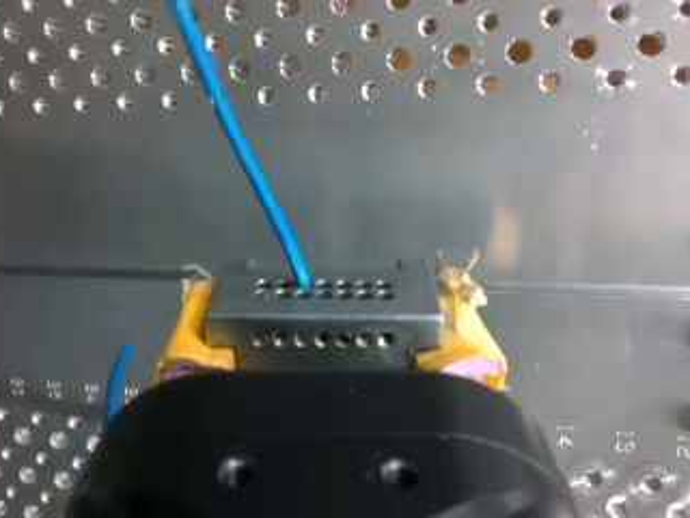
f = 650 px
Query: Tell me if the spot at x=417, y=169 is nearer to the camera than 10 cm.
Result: no
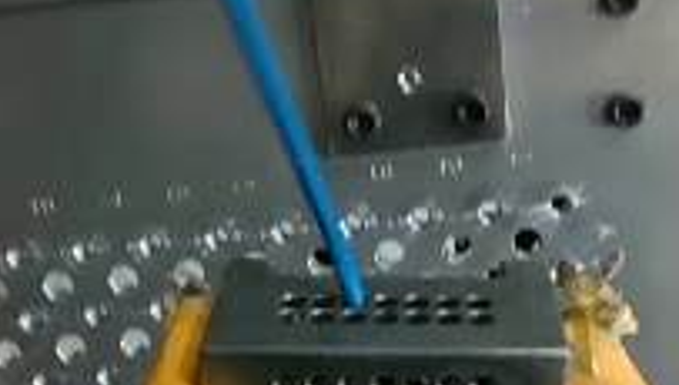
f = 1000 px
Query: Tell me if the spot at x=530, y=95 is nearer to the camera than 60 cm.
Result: yes
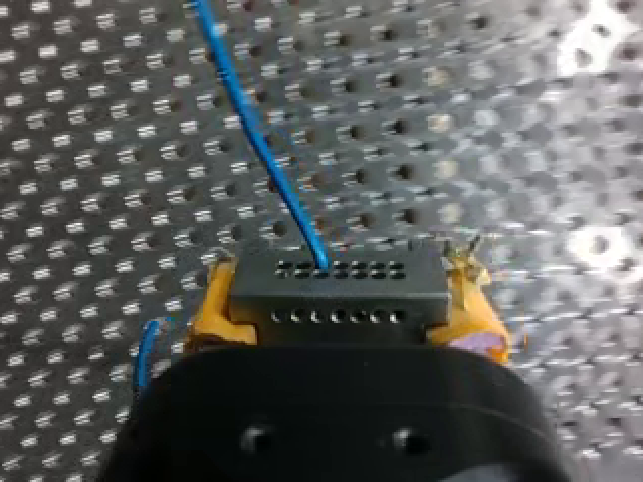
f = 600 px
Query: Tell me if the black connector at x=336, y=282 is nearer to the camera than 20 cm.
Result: yes
